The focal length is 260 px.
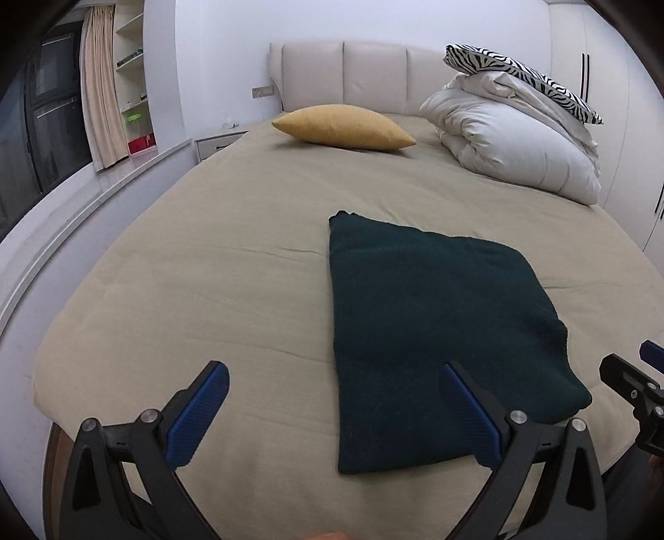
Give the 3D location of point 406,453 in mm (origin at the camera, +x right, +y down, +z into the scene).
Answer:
(53, 121, 146)

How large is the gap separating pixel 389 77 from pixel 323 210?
1650 millimetres

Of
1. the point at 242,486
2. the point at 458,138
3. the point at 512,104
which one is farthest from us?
the point at 458,138

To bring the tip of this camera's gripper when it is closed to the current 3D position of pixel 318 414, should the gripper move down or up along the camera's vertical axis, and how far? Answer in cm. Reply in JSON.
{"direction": "down", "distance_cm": 6.8}

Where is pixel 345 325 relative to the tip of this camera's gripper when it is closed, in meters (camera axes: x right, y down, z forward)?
(0.012, 0.004, 0.103)

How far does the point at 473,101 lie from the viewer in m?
0.56

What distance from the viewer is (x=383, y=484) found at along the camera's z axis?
0.454 feet

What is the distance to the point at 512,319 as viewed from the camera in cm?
22.3

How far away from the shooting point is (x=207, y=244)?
13.50 inches

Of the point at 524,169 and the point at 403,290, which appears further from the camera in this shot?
the point at 524,169

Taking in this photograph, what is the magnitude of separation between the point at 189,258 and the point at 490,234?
0.48 m

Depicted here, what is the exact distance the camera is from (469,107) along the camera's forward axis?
569 mm

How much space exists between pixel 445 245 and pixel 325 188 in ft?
0.87

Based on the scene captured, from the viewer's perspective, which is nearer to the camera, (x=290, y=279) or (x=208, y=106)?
(x=290, y=279)

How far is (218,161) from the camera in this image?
66.2 centimetres

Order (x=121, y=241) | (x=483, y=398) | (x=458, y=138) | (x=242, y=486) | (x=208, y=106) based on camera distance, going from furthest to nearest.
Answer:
(x=208, y=106), (x=458, y=138), (x=121, y=241), (x=242, y=486), (x=483, y=398)

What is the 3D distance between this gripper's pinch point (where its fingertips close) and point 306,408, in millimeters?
86

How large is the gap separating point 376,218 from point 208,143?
1.79 m

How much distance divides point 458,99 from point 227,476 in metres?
1.05

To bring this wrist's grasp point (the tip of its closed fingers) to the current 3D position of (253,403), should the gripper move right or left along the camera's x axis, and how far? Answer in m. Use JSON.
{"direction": "left", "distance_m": 0.064}

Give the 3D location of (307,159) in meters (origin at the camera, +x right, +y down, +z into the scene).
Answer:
(-0.065, -0.331, 0.616)

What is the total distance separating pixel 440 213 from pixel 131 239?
583 millimetres

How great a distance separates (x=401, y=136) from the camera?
2.133 ft

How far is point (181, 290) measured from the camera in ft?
0.91

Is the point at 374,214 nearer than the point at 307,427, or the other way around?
the point at 307,427

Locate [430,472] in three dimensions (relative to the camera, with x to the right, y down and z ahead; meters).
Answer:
(0.075, 0.142, 0.142)

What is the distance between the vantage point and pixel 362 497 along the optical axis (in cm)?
13.2
